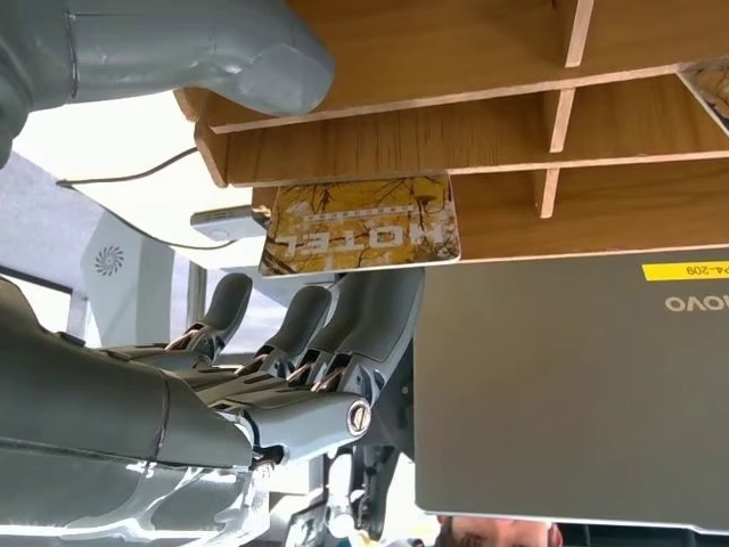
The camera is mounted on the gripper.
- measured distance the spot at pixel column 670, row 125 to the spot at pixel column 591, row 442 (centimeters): 18.4
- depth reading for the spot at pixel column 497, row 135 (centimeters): 15.4
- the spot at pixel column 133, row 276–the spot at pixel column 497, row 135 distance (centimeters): 139.6
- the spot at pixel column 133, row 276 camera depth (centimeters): 135.9
